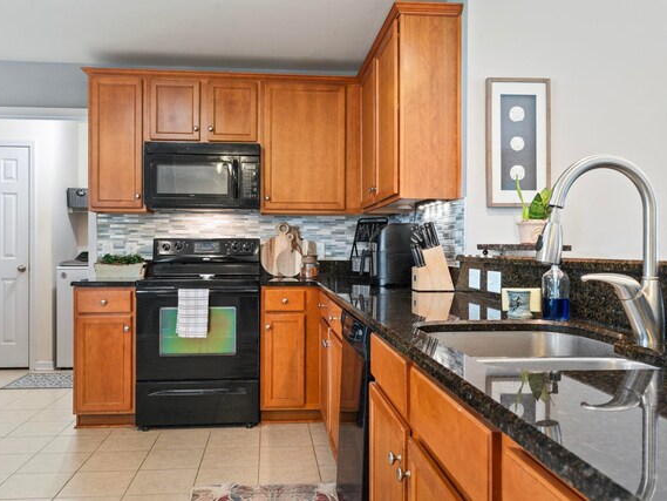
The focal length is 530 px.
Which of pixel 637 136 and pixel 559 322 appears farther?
pixel 637 136

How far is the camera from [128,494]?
2306 millimetres

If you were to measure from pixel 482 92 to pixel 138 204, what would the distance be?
2220 mm

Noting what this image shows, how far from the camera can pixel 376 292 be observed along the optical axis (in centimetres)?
258

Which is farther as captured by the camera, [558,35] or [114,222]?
[114,222]

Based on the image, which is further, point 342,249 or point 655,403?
point 342,249

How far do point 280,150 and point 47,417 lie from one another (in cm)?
228

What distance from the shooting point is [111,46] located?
3.40m

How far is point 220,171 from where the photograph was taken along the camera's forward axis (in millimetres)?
3451

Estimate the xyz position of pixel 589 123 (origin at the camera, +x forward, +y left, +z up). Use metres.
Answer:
(2.37, -1.13, 0.56)

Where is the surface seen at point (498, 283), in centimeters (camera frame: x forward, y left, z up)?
(215, -67, -13)

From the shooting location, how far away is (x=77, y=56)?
3.59 meters

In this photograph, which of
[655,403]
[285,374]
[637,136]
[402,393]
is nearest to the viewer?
[655,403]

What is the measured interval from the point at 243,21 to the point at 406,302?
1.96 meters

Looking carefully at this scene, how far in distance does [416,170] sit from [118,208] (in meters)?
2.01

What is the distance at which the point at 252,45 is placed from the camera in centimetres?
340

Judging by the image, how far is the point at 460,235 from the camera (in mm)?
2554

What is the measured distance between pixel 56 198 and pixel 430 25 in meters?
3.75

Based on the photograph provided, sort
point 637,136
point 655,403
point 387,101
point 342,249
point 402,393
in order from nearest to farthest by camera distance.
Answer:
point 655,403 → point 402,393 → point 637,136 → point 387,101 → point 342,249

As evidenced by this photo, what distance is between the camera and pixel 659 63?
2201mm

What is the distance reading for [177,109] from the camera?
11.3ft

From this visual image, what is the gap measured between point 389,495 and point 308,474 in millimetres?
1245

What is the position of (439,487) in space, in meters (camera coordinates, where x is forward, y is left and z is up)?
(0.98, -0.19, -0.44)
